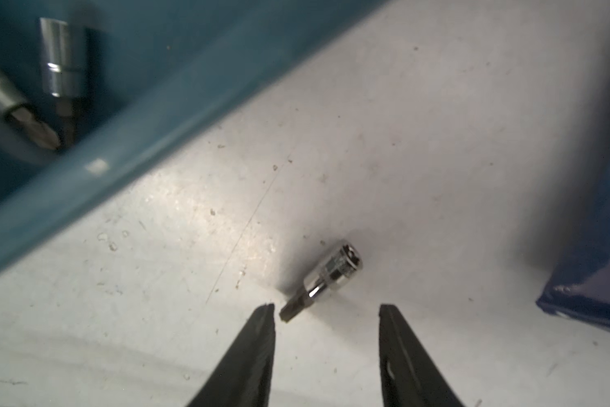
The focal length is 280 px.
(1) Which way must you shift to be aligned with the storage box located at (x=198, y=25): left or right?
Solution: Left.
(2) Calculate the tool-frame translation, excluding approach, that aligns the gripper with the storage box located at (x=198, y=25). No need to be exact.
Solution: 4 centimeters left, then 9 centimeters up.
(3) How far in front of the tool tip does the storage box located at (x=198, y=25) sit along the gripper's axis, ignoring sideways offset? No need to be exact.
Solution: 3 centimeters.
